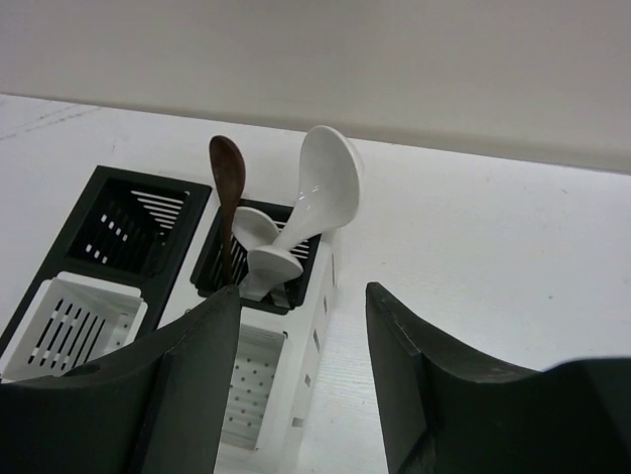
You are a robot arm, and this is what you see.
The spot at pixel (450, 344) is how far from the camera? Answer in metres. 0.087 metres
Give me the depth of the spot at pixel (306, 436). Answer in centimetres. 36.0 centimetres
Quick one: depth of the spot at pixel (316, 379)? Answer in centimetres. 37.8 centimetres
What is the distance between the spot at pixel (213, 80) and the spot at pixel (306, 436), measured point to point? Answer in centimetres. 40.1 centimetres
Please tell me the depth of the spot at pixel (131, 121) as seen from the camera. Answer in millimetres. 532 millimetres
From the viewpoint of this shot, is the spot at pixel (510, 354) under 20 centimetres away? Nope
